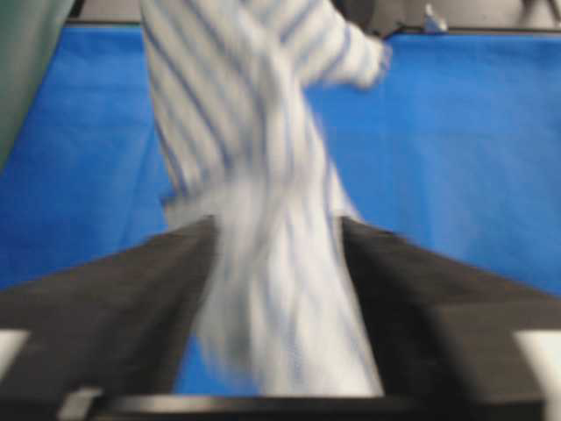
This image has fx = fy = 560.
**Question:** Estimate depth: the point at (202,386). Measure in cm. Number only.
**Answer:** 44.8

**Question:** depth from camera for the point at (441,272)
Measure in cm. Number only.
**Answer:** 10.7

**Question:** From the camera, how far is the point at (53,357) (cm)? Number only.
**Answer:** 9.0

**Question:** Depth estimate for the point at (370,213), please. Measure in cm. Number only.
**Answer:** 54.9

**Question:** I need to know: is the point at (160,239) nearer the camera than the point at (550,357) is? (Y/N)
**Answer:** N.

**Question:** What's the camera's distance to the point at (404,19) (cm)? Number only.
**Answer:** 72.3

